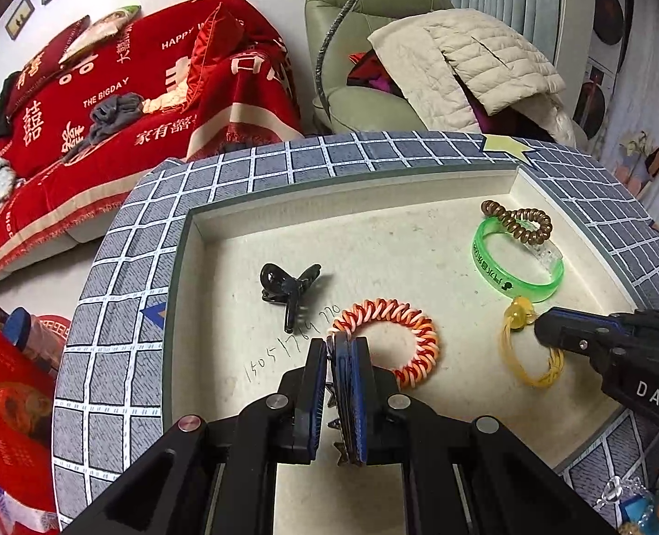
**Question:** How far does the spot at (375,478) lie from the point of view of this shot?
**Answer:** 10.0 cm

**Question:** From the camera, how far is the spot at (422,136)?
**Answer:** 31.5 cm

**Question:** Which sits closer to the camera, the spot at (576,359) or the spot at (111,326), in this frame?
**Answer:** the spot at (576,359)

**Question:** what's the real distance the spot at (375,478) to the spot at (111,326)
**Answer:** 19.3 cm

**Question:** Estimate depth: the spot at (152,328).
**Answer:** 15.8 cm

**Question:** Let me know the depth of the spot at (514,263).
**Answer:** 17.7 cm

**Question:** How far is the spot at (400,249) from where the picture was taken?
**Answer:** 19.0 cm

